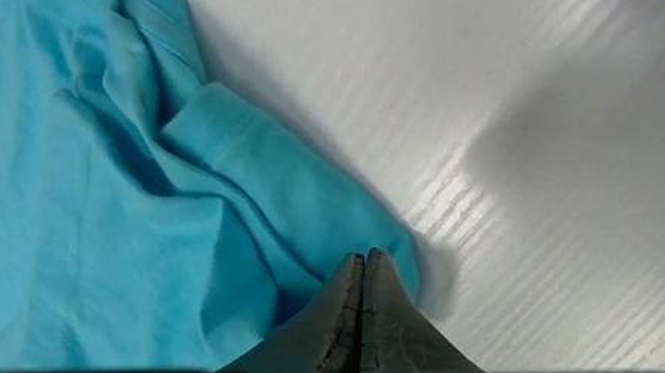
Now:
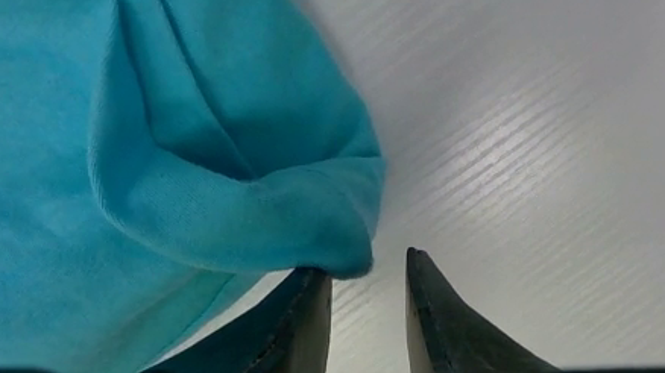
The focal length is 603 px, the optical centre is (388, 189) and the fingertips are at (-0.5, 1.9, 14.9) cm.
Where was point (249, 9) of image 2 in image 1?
[302, 190]
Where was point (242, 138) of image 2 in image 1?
[324, 277]
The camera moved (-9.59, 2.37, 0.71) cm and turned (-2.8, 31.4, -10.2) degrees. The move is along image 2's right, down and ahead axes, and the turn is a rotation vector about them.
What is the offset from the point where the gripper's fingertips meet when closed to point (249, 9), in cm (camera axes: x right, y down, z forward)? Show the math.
Match in image 1: (302, 190)
Lens distortion: small
With the camera's turn undone = (302, 190) rotated by (2.8, -31.4, 10.2) degrees = (-103, 101)
Parallax in x = -103 - 249 = -352 px
Pixels from centre = -103 - 388 = -491 px
Depth = (focal length × move right - pixels from centre × move ahead) / parallax = (603 × (-9.59) - (-491) × 0.71) / (-352) = (-5782.77 - (-348.61)) / (-352) = -5434.16 / (-352) = 15.4 cm
Right of the camera = (x - centre x) × depth / focal length = (249 - 388) × 15.4 / 603 = -3.5 cm
Down from the camera = (y - centre y) × depth / focal length = (9 - 189) × 15.4 / 603 = -4.6 cm
Offset = (right, down, depth) - fingertips = (-3.5, -4.6, 15.4) - (-0.5, 1.9, 14.9) = (-3.0, -6.5, 0.5) cm
Between the fingers? no
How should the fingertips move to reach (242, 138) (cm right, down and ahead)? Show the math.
Match in image 1: (324, 277)
Lens distortion: small
With the camera's turn undone = (324, 277) rotated by (2.8, -31.4, 10.2) degrees = (-88, 214)
Parallax in x = -88 - 242 = -330 px
Pixels from centre = -88 - 388 = -476 px
Depth = (focal length × move right - pixels from centre × move ahead) / parallax = (603 × (-9.59) - (-476) × 0.71) / (-330) = (-5782.77 - (-337.96)) / (-330) = -5444.81 / (-330) = 16.5 cm
Right of the camera = (x - centre x) × depth / focal length = (242 - 388) × 16.5 / 603 = -4.0 cm
Down from the camera = (y - centre y) × depth / focal length = (138 - 189) × 16.5 / 603 = -1.4 cm
Offset = (right, down, depth) - fingertips = (-4.0, -1.4, 16.5) - (-0.5, 1.9, 14.9) = (-3.5, -3.3, 1.6) cm
Between the fingers? no
